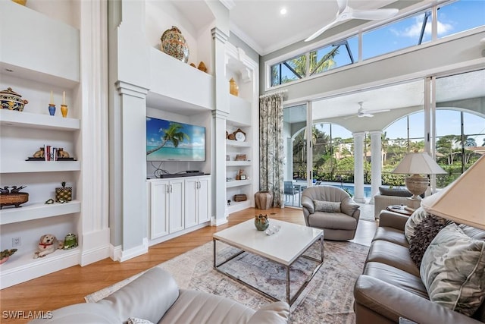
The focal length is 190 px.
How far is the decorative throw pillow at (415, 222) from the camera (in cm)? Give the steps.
Endpoints: (423, 209), (404, 234)
Real size ≈ 31.8 cm
Size in the image = √((423 - 404)² + (234 - 209)²) = 31 px
Depth = focal length · real size / size in the image = 190 · 31.8 / 31 = 194.9 cm
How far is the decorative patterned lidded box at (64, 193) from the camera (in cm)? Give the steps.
Endpoints: (63, 181), (63, 202)
Real size ≈ 26.5 cm
Size in the image = 202 - 181 = 21 px
Depth = focal length · real size / size in the image = 190 · 26.5 / 21 = 239.8 cm
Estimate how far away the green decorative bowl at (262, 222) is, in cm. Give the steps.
Endpoints: (261, 213), (261, 231)
Real size ≈ 21.0 cm
Size in the image = 231 - 213 = 18 px
Depth = focal length · real size / size in the image = 190 · 21.0 / 18 = 221.7 cm
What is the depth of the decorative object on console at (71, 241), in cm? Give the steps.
Endpoints: (70, 233), (70, 249)
Real size ≈ 19.5 cm
Size in the image = 249 - 233 = 16 px
Depth = focal length · real size / size in the image = 190 · 19.5 / 16 = 231.6 cm
